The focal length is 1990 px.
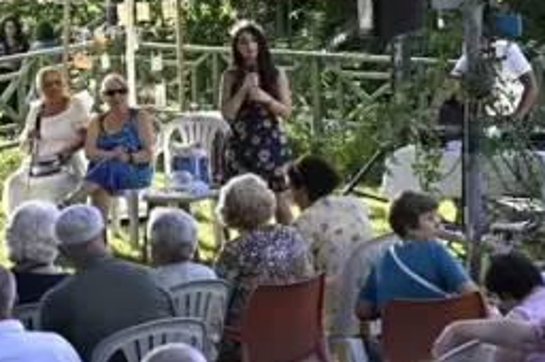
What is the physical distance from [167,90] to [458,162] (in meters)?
5.21

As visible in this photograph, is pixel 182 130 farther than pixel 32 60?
No

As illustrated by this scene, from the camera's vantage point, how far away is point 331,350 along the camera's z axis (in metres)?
8.14

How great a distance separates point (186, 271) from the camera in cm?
718

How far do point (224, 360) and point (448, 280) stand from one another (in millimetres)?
947

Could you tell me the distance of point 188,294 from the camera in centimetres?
710

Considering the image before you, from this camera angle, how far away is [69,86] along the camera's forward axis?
42.9 ft

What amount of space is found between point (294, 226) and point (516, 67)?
3.63 meters

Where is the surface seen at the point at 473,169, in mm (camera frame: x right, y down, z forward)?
(901, -52, 8947)

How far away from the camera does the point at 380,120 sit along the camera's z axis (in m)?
10.3

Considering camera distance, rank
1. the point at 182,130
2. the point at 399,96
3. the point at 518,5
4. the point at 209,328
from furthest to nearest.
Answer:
the point at 518,5
the point at 182,130
the point at 399,96
the point at 209,328

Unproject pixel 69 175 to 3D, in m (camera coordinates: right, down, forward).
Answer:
(-1.17, -0.03, 11.47)

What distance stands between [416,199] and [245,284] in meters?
0.80

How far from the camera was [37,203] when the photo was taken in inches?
287

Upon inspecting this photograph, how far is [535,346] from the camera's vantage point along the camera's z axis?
5946 mm

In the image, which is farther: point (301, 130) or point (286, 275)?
point (301, 130)

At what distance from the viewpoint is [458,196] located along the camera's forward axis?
10964mm

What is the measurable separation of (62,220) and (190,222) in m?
0.61

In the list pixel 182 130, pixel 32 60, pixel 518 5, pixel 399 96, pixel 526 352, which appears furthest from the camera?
pixel 518 5

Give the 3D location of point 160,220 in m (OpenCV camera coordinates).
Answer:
(-0.41, 0.14, 7.23)

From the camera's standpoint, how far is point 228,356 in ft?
24.5

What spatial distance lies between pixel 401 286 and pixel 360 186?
6.24 metres

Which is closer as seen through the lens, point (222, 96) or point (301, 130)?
point (222, 96)
